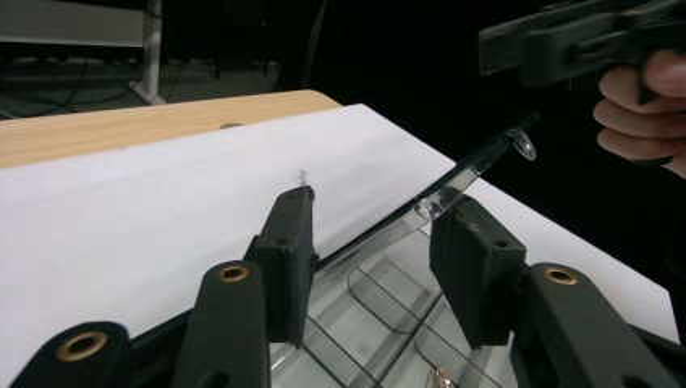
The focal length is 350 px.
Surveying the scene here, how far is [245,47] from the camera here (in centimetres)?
229.8

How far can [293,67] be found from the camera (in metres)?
1.486

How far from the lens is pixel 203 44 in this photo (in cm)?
208.7

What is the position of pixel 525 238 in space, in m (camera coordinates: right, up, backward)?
(0.222, -0.054, -0.428)

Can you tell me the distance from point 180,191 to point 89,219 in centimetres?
6.7

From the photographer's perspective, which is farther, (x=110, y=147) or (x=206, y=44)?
(x=206, y=44)

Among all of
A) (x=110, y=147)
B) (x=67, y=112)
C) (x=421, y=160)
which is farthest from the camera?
(x=67, y=112)

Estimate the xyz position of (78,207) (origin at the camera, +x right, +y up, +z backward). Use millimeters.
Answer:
(-182, -9, -240)

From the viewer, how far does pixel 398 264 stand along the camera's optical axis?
0.309 meters

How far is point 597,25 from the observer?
0.162m

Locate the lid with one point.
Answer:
[453, 186]

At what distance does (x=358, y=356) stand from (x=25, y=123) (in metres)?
0.352

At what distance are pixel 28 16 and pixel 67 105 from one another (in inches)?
12.68

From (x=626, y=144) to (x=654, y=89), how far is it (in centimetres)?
5.9

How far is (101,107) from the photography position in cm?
149.5

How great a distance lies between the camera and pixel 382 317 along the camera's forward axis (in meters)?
0.255

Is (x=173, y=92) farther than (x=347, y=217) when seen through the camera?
Yes

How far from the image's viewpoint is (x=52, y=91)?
1461 mm
